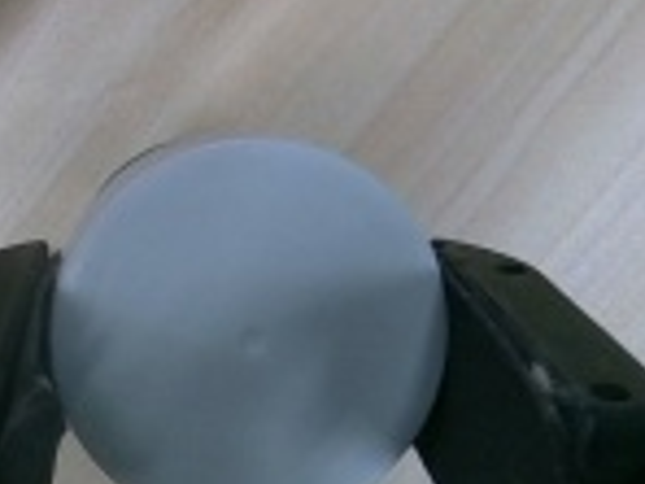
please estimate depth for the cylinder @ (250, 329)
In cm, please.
That's 9.4 cm.
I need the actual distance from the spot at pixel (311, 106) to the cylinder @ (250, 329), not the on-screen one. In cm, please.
Close to 9.2 cm.
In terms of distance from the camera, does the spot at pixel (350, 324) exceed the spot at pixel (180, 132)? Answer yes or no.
No.
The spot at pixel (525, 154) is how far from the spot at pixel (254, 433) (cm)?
Around 11.3 cm, point to point.
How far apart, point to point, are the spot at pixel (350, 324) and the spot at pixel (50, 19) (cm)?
Roughly 9.6 cm in a straight line.
